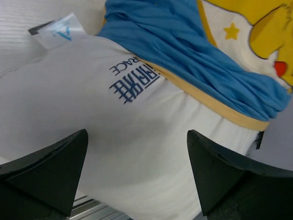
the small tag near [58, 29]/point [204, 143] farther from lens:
the small tag near [58, 29]
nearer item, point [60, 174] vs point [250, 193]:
point [250, 193]
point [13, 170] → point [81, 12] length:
29.0 cm
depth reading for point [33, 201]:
7.6 cm
